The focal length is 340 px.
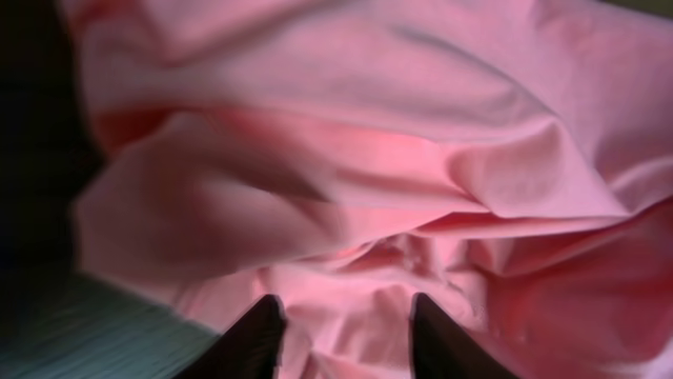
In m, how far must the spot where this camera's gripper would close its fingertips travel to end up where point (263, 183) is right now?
0.054

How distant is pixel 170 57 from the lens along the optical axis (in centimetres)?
11.3

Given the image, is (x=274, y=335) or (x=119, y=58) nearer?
(x=274, y=335)

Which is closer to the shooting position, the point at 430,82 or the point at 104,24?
the point at 104,24

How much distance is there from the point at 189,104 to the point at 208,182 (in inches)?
1.06

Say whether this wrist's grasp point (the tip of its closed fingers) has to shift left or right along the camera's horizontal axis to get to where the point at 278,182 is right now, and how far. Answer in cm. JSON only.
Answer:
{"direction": "left", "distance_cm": 2.2}

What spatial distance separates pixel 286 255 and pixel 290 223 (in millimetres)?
12

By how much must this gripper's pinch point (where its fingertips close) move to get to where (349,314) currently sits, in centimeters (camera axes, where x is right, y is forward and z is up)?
(0.6, 6.3, -2.4)

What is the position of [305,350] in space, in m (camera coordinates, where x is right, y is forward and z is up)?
(-0.015, 0.150, -0.071)

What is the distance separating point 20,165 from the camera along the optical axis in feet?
0.327

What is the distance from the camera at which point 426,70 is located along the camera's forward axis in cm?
13.0

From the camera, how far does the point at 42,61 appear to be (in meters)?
0.104

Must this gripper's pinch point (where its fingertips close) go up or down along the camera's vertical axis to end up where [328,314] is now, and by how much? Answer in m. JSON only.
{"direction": "down", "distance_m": 0.023}

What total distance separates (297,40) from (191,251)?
8.1 cm

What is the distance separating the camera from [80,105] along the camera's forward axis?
0.361 feet

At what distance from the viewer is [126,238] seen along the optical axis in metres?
0.113

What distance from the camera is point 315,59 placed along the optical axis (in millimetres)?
120

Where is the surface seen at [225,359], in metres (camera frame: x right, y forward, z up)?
(-0.021, 0.063, -0.032)

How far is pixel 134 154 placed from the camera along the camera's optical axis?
113 millimetres

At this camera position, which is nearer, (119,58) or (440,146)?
(119,58)

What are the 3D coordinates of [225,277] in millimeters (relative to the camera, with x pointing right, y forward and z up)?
(-42, 127, -33)

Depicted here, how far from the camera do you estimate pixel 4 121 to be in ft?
0.321

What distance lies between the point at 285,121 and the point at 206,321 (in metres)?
0.079

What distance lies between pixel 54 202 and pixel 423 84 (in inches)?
5.16

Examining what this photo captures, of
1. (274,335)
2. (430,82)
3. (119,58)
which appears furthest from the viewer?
(430,82)

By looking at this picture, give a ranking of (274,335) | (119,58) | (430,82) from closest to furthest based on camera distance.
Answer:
(274,335)
(119,58)
(430,82)
